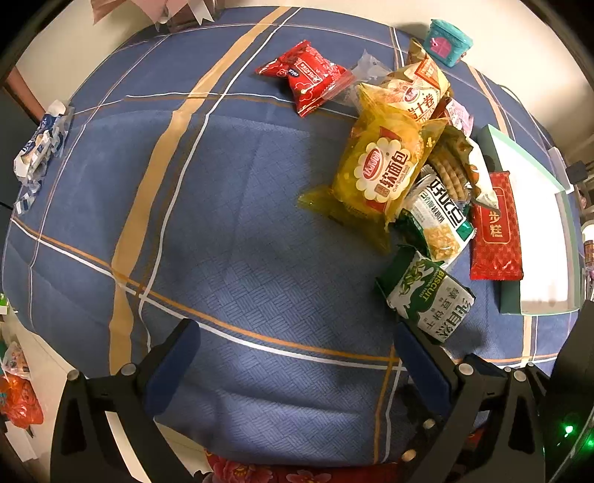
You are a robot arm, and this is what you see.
I want to know how far the surface at (422, 383) is from the camera. (Unit: cm) Return JSON.
Answer:
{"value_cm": 6.8}
Say the depth of the surface at (118, 380). (Unit: cm) Return JSON.
Answer:
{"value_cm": 4.7}
How far is the surface at (422, 383) from the surface at (118, 380), in cm? Return JSON.
Answer:
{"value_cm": 10.6}
